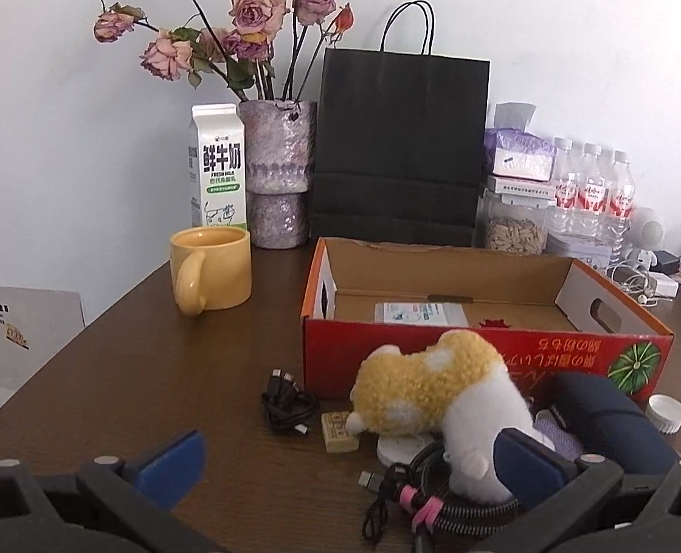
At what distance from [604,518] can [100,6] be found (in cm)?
104.6

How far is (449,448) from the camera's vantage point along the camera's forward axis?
0.248 meters

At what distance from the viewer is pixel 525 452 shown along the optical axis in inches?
4.29

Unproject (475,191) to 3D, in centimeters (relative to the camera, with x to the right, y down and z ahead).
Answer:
(20.6, -13.3, 66.9)

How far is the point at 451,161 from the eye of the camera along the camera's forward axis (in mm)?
662

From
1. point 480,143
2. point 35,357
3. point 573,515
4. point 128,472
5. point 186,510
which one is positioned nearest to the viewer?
point 573,515

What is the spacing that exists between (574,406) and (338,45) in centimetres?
68.2

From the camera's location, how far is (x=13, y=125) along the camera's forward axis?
2.654 feet

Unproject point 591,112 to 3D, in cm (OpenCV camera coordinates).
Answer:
(45.8, -31.4, 71.0)

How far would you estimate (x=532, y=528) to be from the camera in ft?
0.206

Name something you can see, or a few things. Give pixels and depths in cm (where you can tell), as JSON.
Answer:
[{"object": "coiled braided cable", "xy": [450, 508]}, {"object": "plush toy", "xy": [438, 401], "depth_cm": 26.9}, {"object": "white flat packet", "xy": [420, 313]}, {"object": "bundled black cable", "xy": [286, 401]}, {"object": "small tan block", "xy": [339, 432], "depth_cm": 29.6}]

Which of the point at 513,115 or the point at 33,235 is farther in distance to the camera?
the point at 33,235

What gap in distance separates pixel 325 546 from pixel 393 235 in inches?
21.42

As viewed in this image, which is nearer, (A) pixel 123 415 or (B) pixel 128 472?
(B) pixel 128 472

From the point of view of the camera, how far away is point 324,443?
30.2 centimetres

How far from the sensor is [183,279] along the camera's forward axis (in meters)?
0.440

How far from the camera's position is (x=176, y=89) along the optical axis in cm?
76.7

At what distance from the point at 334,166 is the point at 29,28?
80.3 centimetres
